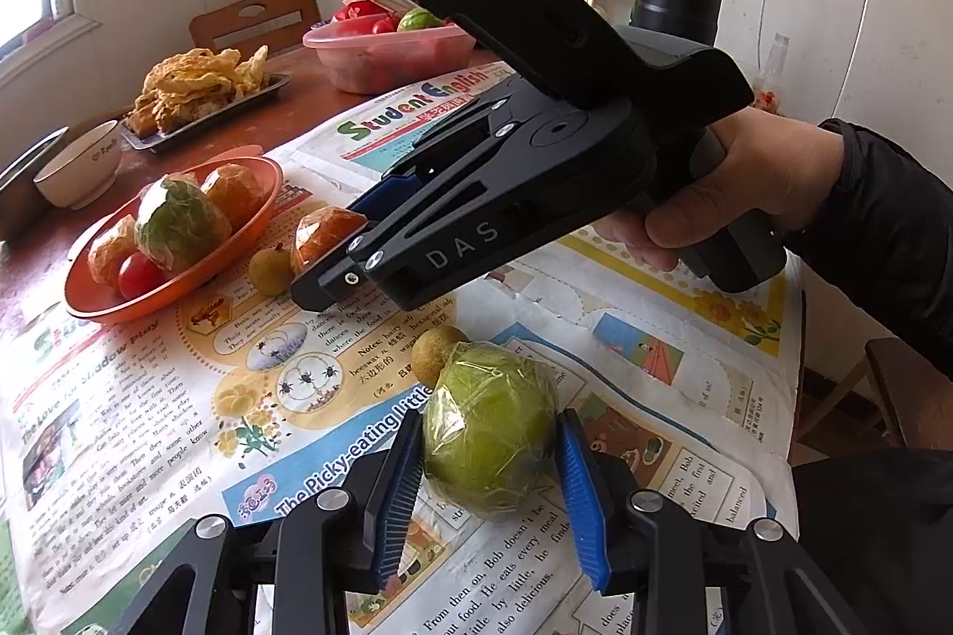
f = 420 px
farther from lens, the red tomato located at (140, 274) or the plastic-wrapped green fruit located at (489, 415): The red tomato
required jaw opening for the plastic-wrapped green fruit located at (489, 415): 0.04 meters
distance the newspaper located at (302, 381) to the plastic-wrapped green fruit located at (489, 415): 0.09 meters
